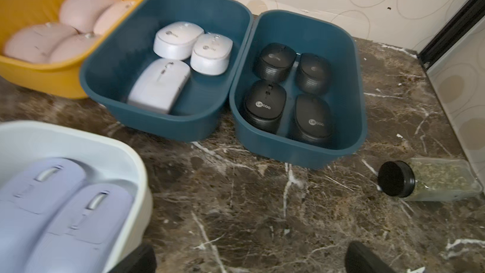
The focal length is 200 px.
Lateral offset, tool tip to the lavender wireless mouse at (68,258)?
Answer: 14.7cm to the left.
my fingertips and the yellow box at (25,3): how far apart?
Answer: 44.4cm.
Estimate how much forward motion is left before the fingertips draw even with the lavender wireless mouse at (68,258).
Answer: 4.0cm.
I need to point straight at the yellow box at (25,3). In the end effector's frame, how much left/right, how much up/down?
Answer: 32.8cm to the left and 12.3cm up.
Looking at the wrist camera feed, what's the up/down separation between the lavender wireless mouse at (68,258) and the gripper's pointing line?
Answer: 6.3cm down.
